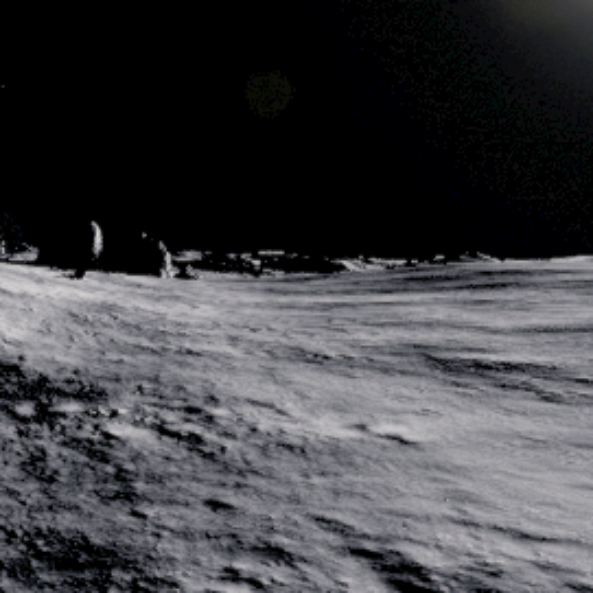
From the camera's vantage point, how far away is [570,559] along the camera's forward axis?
36.3ft

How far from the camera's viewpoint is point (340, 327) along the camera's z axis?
43103 millimetres

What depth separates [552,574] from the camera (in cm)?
1051

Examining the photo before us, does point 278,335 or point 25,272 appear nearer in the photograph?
point 278,335

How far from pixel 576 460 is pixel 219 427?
7849mm

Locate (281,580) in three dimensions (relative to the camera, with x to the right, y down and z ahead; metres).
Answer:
(-0.35, 3.56, 10.07)

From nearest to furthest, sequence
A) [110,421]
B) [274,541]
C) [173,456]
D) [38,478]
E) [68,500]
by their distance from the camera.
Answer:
[274,541] → [68,500] → [38,478] → [173,456] → [110,421]

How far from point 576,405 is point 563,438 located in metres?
4.62

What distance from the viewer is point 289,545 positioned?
37.0 feet

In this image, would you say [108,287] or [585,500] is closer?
[585,500]

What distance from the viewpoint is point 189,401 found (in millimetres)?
21960

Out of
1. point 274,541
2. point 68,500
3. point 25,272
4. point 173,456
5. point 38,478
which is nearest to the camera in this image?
point 274,541

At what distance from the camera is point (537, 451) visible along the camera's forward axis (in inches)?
677

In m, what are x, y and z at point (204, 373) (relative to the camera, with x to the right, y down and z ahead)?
(-3.56, 2.71, 26.43)

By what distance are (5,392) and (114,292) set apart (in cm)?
4625

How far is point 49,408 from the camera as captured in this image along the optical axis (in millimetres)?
20761

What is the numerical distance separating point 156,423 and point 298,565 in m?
9.42

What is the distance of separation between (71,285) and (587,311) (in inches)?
1714

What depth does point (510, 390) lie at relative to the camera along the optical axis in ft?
81.4

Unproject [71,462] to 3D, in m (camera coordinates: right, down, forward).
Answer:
(-5.05, 3.62, 15.69)

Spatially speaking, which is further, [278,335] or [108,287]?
[108,287]

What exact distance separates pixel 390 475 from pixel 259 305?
50361mm

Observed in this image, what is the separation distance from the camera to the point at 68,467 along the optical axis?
15386 mm
